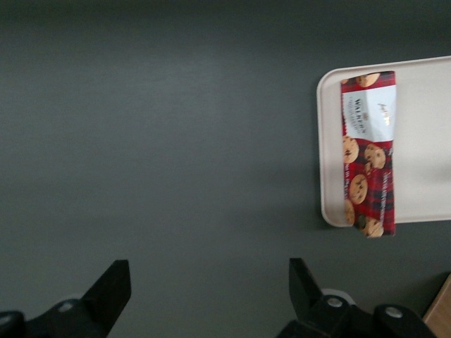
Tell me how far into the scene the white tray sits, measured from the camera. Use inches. 17.7 inches.
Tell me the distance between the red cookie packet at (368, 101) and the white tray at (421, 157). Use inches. 7.0 inches.
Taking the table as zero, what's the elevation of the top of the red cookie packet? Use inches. 3.6 inches.
